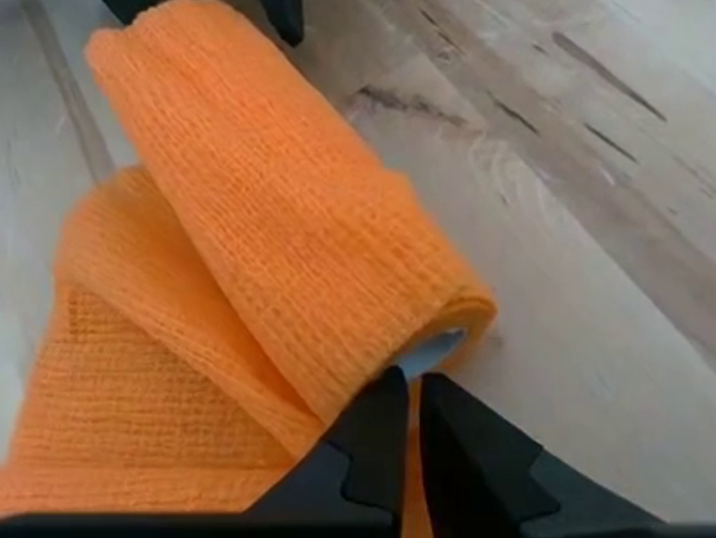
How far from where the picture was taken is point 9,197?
16.7cm

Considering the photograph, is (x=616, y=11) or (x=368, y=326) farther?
(x=616, y=11)

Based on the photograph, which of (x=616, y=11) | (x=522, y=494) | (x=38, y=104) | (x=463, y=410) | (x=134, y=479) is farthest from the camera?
(x=38, y=104)

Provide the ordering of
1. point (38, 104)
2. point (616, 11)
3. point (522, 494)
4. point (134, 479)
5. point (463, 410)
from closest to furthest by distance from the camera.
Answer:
point (522, 494), point (463, 410), point (134, 479), point (616, 11), point (38, 104)

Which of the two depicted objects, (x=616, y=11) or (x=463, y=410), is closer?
(x=463, y=410)

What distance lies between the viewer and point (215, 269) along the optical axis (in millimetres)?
107

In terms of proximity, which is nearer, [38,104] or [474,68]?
[474,68]

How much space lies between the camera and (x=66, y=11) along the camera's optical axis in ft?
0.647

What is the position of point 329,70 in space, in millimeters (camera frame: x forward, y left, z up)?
(160, 8, 54)

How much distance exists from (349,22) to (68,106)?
0.089 metres

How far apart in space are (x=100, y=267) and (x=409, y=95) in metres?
0.086

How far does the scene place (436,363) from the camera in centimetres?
10.7

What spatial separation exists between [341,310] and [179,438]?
0.159ft

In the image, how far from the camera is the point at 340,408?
93mm

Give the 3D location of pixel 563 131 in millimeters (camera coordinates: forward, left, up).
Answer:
(137, -48, 32)

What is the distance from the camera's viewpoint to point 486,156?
0.138m

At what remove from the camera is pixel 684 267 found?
0.383 ft

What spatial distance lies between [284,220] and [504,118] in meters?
0.067

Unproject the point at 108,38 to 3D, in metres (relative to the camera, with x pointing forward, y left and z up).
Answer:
(0.128, 0.055, 0.050)

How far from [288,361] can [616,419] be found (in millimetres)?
63

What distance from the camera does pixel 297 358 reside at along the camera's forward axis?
9.7 centimetres

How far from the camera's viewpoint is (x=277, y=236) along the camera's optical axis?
10.4cm

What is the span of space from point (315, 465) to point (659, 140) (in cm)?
10.9
